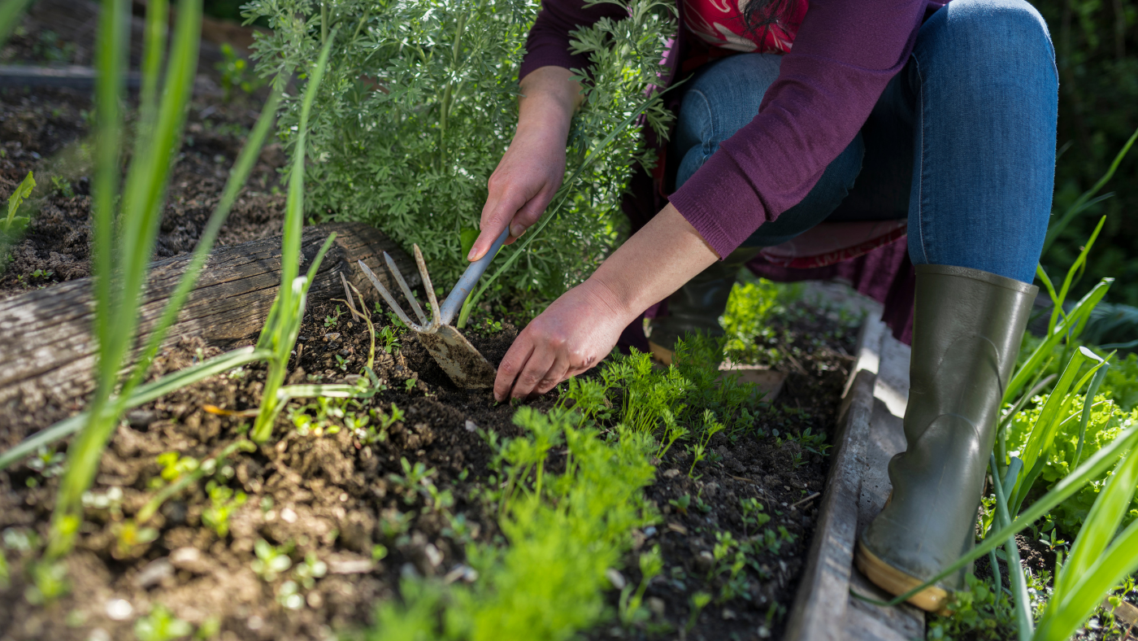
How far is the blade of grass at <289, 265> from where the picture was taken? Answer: Approximately 0.622 meters.
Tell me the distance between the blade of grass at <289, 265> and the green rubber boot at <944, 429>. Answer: Approximately 0.603 meters.
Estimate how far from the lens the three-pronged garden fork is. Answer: Approximately 0.856 meters.
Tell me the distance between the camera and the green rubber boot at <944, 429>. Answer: Approximately 0.766 meters.
